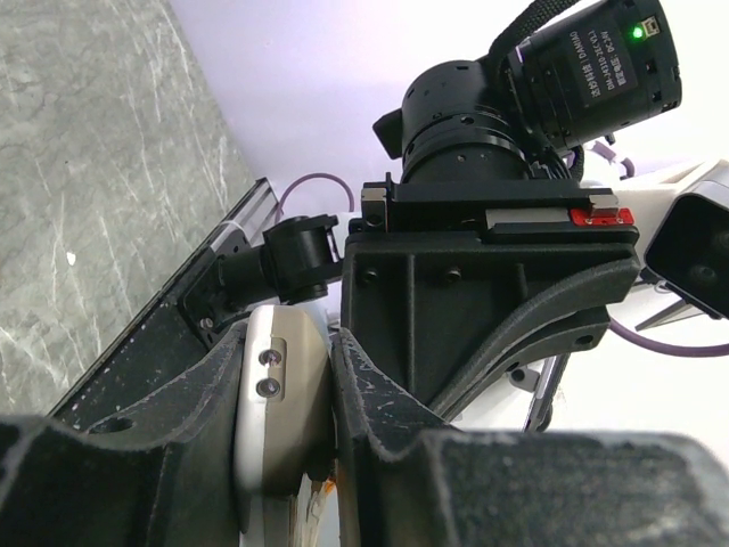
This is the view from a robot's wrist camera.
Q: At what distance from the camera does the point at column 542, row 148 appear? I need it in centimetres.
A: 23.7 centimetres.
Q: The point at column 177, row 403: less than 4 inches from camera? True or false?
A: True.
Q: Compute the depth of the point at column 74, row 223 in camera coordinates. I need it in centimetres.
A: 37.2 centimetres.
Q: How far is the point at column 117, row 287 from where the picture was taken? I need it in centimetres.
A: 40.1 centimetres.
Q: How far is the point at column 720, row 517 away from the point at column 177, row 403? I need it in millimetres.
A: 76 millimetres.
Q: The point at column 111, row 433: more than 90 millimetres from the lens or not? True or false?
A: False.
